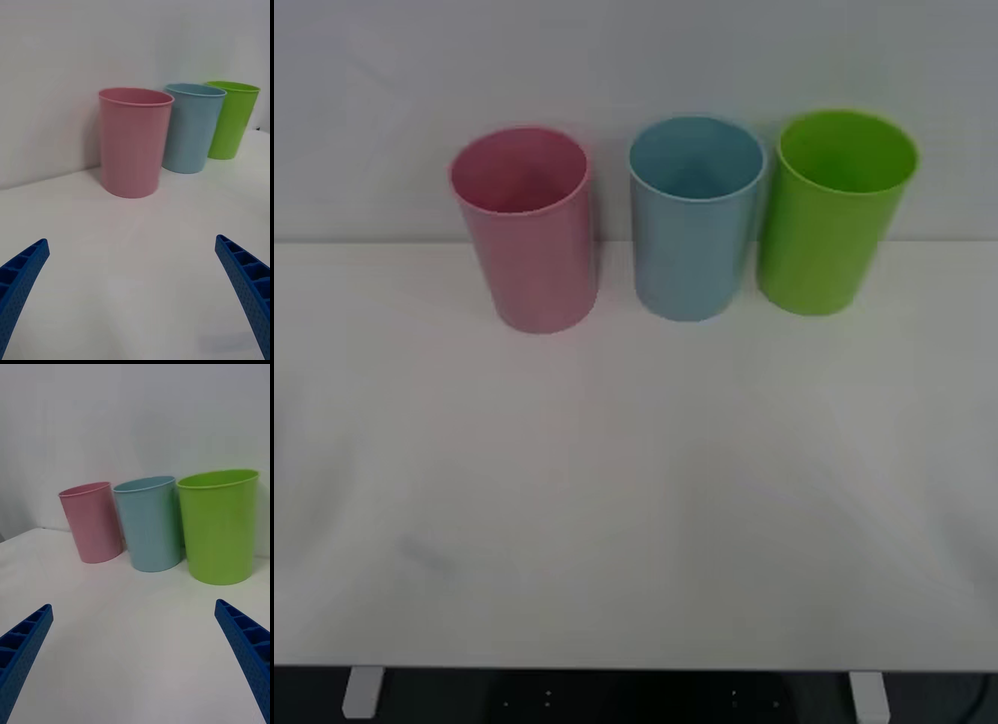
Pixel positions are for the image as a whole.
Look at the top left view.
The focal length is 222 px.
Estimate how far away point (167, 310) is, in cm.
30.4
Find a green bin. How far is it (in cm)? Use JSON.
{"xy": [231, 120], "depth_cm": 66.2}
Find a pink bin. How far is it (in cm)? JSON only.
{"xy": [134, 142], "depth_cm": 45.7}
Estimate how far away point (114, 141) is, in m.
0.467
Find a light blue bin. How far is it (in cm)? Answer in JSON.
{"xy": [191, 129], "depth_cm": 57.6}
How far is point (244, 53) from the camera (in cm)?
73.2
